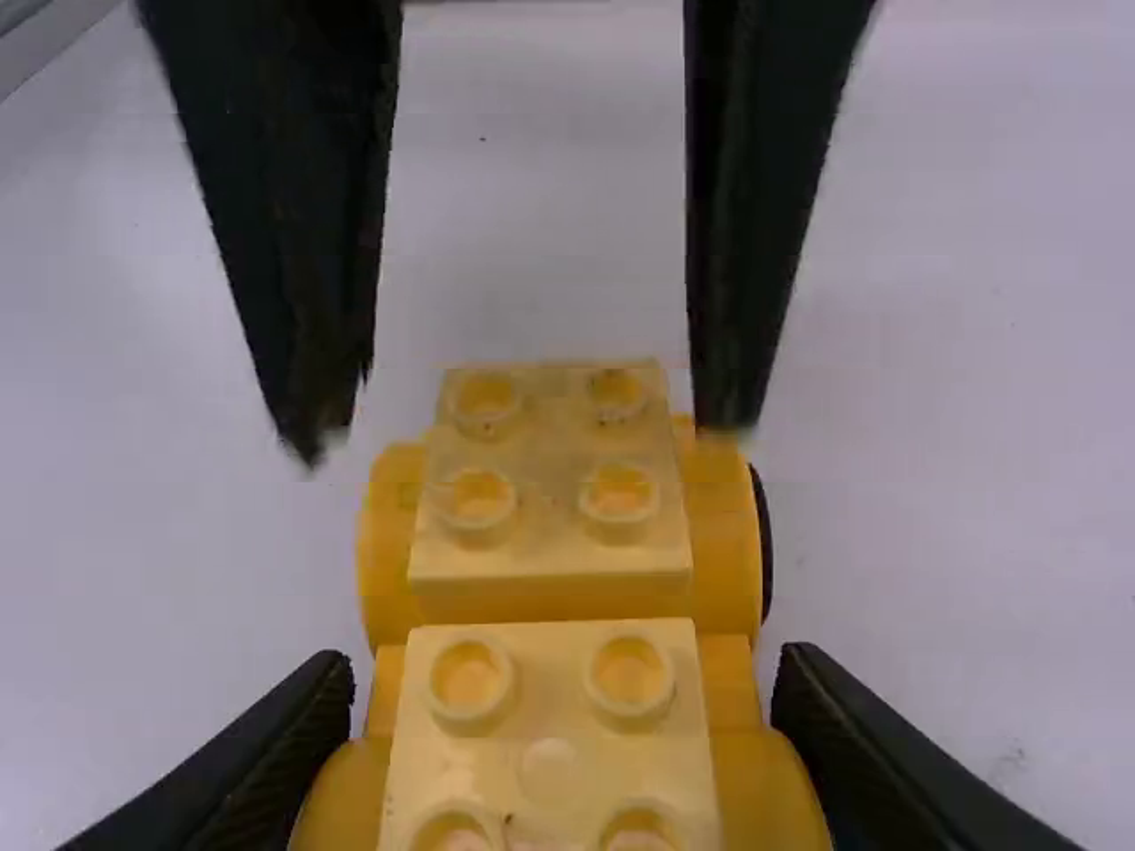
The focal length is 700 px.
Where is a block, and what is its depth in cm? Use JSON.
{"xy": [545, 734], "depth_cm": 7.0}
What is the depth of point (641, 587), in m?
0.079
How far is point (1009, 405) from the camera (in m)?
0.147
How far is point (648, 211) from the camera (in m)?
0.202
